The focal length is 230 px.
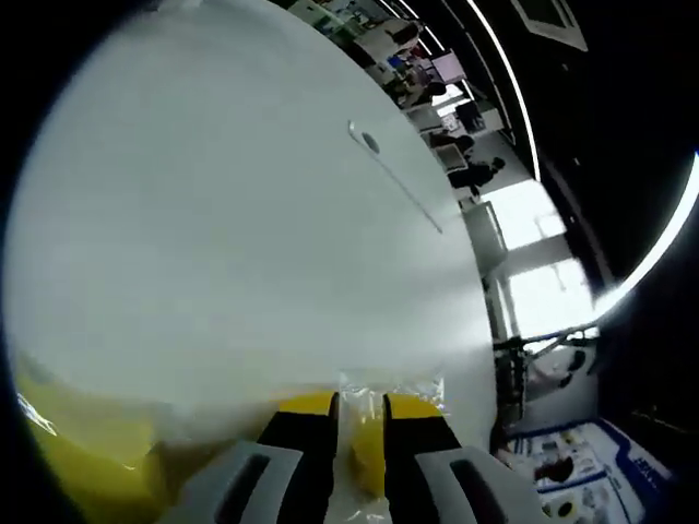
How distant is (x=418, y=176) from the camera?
0.468 metres

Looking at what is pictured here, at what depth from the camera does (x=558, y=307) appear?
10.690 ft

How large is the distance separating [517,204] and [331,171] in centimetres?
555.5

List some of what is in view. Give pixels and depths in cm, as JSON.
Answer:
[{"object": "wrinkled bag", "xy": [421, 384], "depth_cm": 22.0}]

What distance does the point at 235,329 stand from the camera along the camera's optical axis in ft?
0.317

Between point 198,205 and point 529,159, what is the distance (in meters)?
6.206

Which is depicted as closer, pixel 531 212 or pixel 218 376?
pixel 218 376

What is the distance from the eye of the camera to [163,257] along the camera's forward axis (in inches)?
2.92

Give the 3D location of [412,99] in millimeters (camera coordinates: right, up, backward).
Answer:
(520, 1900, -1766)

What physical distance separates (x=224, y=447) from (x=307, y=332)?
0.081m

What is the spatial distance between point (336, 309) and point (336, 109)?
0.277 metres

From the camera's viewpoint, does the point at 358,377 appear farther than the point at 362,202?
No

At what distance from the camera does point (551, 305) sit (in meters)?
3.376

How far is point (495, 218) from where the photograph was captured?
122.2 cm

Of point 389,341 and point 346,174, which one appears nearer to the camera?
point 389,341

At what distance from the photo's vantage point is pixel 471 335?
44.6 cm

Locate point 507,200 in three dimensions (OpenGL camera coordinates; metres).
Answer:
(3.334, 1.944, -4.280)

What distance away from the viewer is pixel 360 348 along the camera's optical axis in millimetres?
164
